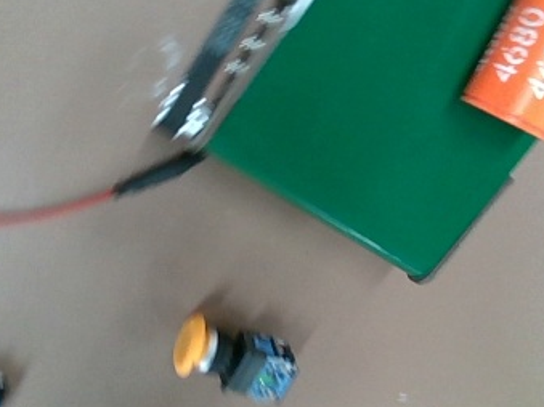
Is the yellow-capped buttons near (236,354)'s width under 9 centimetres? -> yes
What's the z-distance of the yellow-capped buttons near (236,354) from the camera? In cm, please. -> 41.5 centimetres
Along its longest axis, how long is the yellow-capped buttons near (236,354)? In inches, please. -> 3.3 inches
